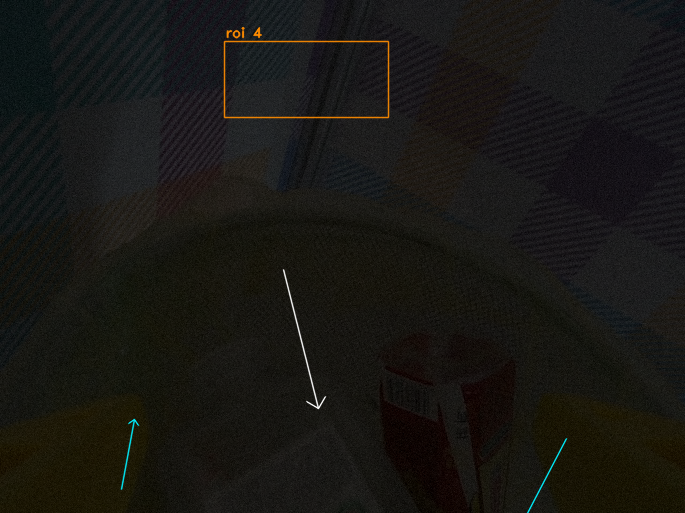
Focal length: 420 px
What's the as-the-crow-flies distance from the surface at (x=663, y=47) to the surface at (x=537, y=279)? 311 mm
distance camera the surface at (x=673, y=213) 431 mm
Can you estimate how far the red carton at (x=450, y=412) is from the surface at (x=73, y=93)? 312 mm
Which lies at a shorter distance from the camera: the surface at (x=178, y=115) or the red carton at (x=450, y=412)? The red carton at (x=450, y=412)
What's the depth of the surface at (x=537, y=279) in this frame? 245 mm
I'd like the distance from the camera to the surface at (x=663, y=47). 385 mm
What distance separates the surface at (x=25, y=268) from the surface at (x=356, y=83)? 421 mm
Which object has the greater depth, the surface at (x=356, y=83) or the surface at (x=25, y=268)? The surface at (x=356, y=83)
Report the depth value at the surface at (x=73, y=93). 285 mm
